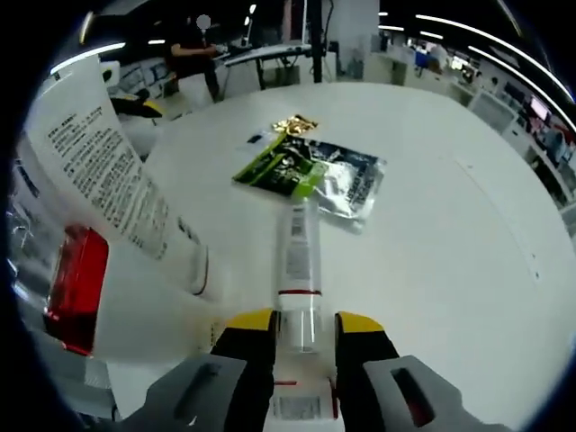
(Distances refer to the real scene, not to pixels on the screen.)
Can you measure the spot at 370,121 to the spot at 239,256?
approx 321 mm

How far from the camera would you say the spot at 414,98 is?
That's 433 mm.

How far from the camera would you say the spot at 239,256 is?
About 162 mm from the camera.

